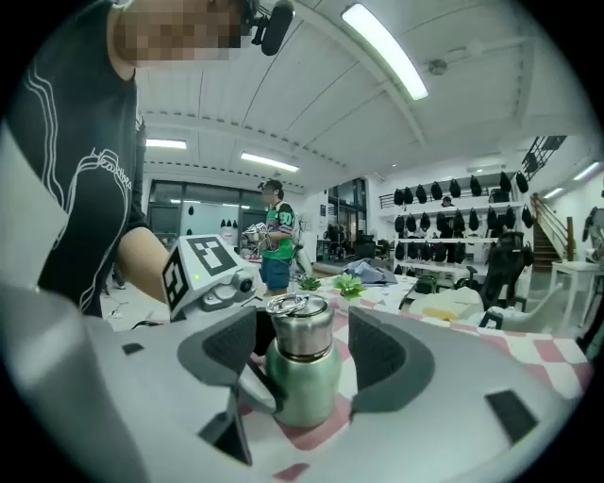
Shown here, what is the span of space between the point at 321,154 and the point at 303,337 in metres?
3.371

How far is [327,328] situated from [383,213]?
683.5cm

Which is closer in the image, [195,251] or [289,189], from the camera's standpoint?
[195,251]

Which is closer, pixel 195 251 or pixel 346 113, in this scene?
pixel 195 251

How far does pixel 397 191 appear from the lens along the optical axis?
75.03 inches

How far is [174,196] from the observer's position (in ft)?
10.018

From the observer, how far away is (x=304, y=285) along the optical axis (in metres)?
0.407

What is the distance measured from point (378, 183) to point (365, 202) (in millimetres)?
1084

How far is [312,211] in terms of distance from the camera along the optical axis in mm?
5157

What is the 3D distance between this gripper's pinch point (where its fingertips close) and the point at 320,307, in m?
0.022

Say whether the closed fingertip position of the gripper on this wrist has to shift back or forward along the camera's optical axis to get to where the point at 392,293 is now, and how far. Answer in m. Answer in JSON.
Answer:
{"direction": "forward", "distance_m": 0.664}

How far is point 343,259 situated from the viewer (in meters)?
5.261

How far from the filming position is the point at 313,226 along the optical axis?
5.175 metres

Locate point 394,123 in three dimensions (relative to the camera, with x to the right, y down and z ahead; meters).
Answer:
(1.502, -1.865, 1.645)

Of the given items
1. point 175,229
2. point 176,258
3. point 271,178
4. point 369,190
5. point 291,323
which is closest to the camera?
point 291,323

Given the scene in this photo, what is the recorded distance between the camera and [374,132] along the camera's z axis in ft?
6.461

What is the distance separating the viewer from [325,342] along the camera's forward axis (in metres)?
0.092

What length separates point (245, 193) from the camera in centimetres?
421.6

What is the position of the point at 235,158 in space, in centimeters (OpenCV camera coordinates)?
(-154.1, -189.7, 291.7)

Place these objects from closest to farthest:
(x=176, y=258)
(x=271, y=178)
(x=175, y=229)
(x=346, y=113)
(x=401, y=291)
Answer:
(x=176, y=258) < (x=401, y=291) < (x=346, y=113) < (x=175, y=229) < (x=271, y=178)

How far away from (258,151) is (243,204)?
1.894 meters

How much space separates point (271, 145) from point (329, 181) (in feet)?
7.066

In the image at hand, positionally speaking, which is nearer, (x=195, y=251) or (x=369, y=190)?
(x=195, y=251)

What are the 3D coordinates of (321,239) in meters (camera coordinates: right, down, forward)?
(0.767, -0.013, 5.327)

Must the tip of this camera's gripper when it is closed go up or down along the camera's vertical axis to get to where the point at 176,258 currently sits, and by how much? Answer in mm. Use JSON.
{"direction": "up", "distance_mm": 34}

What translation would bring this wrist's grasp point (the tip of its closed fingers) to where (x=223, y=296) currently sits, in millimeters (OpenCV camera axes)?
(-74, 7, 26)

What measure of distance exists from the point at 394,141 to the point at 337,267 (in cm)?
325.9
